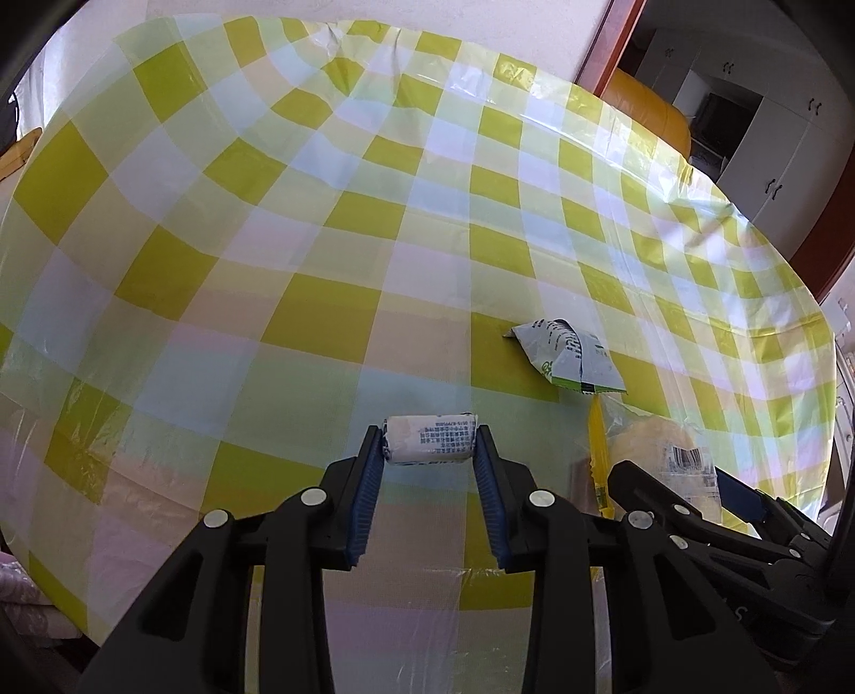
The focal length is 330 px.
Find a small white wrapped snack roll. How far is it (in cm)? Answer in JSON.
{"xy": [430, 438], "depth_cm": 11.1}
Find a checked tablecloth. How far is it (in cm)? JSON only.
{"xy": [321, 241], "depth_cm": 21.1}
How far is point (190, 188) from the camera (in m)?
0.165
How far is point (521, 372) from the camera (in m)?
0.185
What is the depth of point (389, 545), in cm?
11.7
